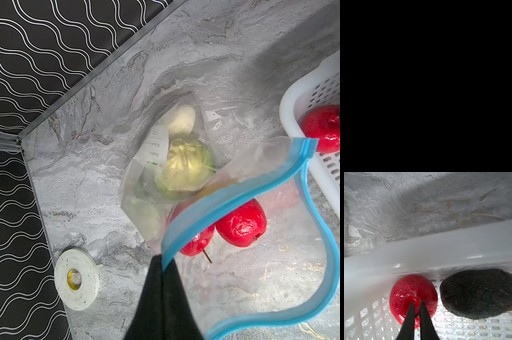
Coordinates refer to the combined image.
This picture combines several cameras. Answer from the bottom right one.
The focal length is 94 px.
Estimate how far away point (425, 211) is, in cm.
15.3
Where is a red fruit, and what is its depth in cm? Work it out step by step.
Pixel: (408, 287)
Edges: (389, 303), (436, 292)
Size in pixels = √((436 − 389)² + (303 − 292)²) = 48 px
True size ≈ 5.8 cm
Distance = focal length × true size ÷ size in pixels = 94 × 5.8 ÷ 48 = 11.4 cm
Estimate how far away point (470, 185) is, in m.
0.136
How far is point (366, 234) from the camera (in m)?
0.182
